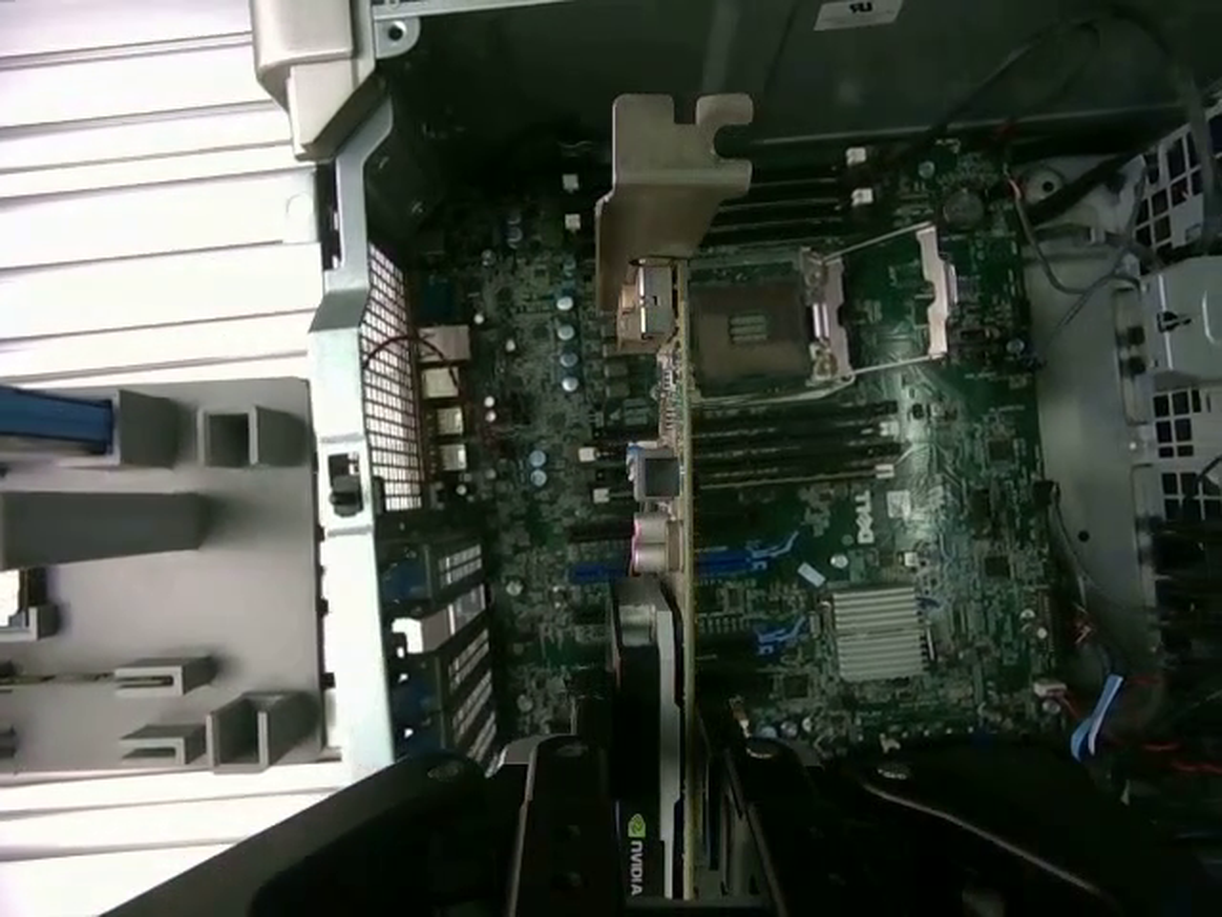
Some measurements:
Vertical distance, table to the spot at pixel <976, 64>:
0.079 metres.
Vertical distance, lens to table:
0.399 metres.
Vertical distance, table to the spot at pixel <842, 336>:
0.029 metres.
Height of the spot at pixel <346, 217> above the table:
0.152 metres.
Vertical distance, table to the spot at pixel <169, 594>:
0.000 metres.
